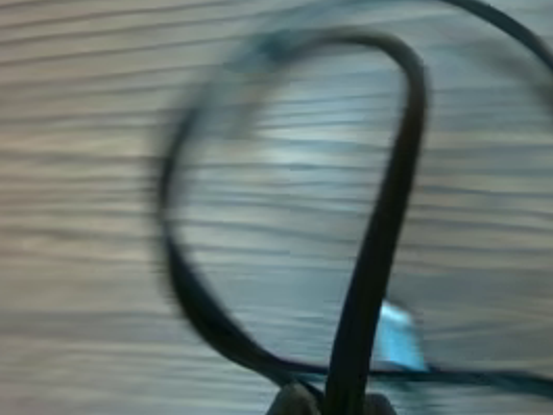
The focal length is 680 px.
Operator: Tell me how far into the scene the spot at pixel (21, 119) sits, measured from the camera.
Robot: roughly 277 mm
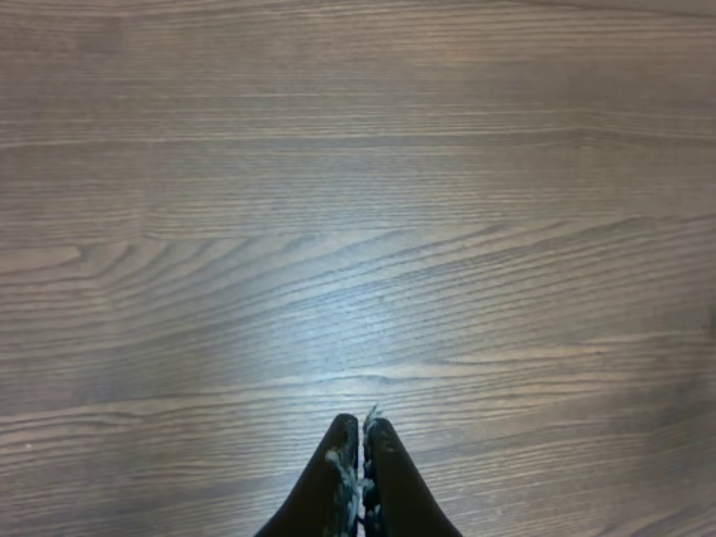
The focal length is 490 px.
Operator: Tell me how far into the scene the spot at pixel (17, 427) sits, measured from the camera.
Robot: roughly 349 mm
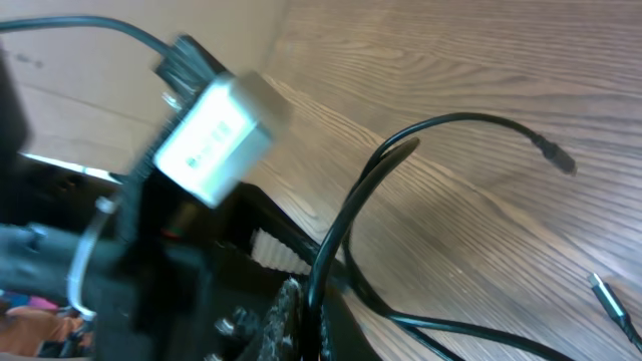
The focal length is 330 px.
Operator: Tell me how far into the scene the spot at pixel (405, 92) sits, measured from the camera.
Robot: roughly 448 mm
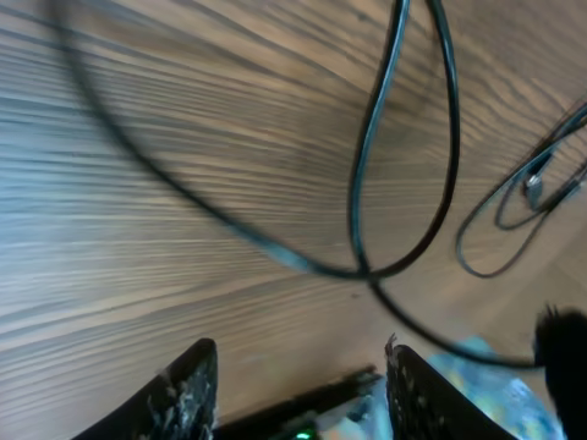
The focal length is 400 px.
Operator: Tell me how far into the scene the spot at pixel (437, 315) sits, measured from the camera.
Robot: roughly 520 mm
